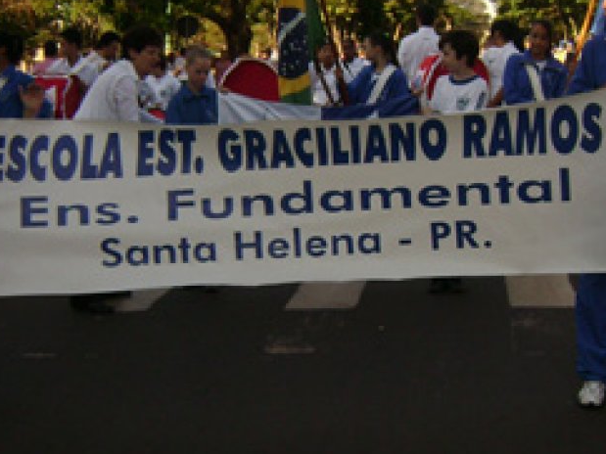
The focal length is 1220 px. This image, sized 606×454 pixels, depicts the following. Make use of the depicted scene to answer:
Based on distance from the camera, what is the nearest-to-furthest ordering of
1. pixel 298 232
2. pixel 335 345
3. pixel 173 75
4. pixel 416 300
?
pixel 298 232
pixel 335 345
pixel 416 300
pixel 173 75

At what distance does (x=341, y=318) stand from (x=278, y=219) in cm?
213

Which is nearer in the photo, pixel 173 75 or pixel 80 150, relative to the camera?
pixel 80 150

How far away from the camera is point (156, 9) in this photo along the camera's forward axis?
37.2 m

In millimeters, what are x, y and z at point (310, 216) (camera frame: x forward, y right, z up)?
(6001, 40, 50)

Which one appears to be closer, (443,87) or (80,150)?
(80,150)

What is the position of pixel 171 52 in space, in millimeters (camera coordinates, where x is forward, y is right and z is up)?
(26251, -2756, 3695)

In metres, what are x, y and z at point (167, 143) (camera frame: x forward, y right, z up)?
(6.04, -0.65, 0.41)

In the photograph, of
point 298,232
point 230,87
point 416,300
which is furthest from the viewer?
point 230,87

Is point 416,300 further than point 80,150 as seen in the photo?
Yes

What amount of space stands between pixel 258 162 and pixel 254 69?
4.49 metres

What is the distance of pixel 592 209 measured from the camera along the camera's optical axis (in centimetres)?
569

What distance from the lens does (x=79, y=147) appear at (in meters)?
6.01

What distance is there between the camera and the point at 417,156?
595cm

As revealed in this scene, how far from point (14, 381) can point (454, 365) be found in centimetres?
235

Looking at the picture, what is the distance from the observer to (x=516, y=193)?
230 inches

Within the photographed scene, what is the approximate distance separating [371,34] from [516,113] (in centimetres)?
414

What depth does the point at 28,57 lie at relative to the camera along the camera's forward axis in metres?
44.2

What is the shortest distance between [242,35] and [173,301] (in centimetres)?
3379

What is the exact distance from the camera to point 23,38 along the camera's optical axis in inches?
372

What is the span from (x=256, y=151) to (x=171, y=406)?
1310mm

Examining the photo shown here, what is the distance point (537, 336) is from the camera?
7249mm

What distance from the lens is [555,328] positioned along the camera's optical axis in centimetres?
746
